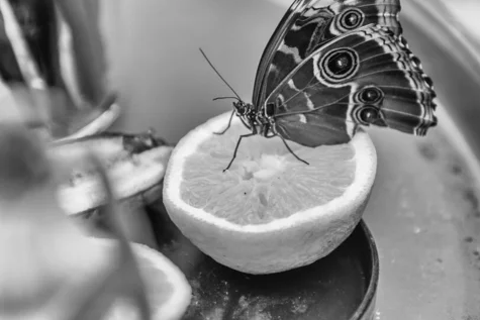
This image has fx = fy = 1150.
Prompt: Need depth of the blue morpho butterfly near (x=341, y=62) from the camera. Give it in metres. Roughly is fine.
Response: About 0.42 m.

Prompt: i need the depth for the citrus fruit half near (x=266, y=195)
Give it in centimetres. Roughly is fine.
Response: About 40 cm.

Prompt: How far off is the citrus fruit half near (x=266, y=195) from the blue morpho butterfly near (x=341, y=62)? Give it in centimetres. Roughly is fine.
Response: About 6 cm.

